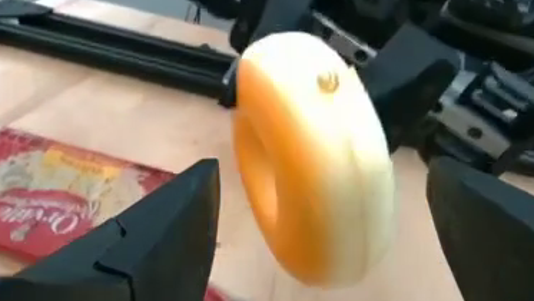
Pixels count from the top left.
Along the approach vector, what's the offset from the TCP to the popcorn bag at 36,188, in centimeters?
18.5 centimeters.
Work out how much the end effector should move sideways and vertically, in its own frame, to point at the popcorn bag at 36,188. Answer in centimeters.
Left by 18.3 centimeters and down by 11.9 centimeters.
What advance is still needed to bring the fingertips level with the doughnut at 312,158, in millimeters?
5 millimeters.
